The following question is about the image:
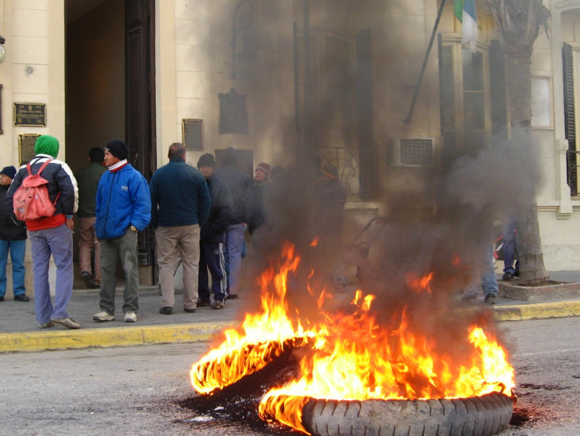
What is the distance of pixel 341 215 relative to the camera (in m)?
4.70

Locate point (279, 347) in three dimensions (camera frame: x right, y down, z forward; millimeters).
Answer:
(-61, 755, 4720)

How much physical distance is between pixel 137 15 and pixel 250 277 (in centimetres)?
681

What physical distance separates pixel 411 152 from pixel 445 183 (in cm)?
27

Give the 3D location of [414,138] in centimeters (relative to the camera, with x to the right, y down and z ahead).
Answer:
(68, -43, 441)

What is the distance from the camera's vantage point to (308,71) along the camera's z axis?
4797mm

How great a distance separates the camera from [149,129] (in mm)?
10753

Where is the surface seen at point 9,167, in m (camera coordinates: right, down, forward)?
(-3.15, -0.57, 9.01)

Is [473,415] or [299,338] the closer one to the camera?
[473,415]

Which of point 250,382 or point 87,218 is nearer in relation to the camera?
point 250,382

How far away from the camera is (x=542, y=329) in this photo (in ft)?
25.5

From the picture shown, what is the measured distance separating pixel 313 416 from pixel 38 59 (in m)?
7.27

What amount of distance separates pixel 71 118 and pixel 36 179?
321 inches

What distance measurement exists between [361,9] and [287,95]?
0.72 meters

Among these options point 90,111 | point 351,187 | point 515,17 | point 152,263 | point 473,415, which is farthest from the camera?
point 90,111

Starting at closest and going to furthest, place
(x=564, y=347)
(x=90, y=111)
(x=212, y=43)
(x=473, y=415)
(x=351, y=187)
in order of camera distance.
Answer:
(x=473, y=415)
(x=351, y=187)
(x=212, y=43)
(x=564, y=347)
(x=90, y=111)

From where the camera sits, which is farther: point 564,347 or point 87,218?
point 87,218

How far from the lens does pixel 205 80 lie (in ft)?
19.3

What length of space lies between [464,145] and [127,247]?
391 centimetres

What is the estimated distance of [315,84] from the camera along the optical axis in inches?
185

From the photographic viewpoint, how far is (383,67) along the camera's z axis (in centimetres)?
457

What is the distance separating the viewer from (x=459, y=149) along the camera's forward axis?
4375mm

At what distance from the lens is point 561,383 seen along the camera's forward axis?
5.01m
